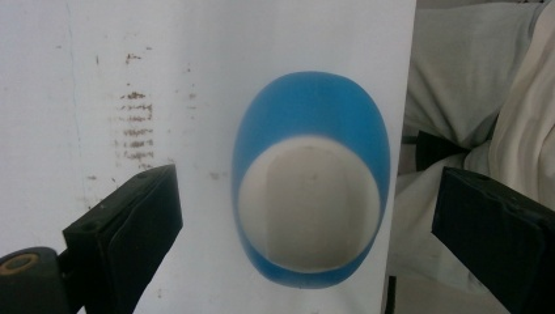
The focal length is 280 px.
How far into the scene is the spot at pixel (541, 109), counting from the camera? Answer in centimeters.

29.8 centimeters

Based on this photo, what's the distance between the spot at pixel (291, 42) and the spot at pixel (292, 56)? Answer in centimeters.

1.2 centimeters

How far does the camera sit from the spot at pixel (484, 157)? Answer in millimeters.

362 millimeters

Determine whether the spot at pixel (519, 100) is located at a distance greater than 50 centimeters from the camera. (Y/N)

N

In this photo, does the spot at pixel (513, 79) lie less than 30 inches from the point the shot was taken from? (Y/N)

Y

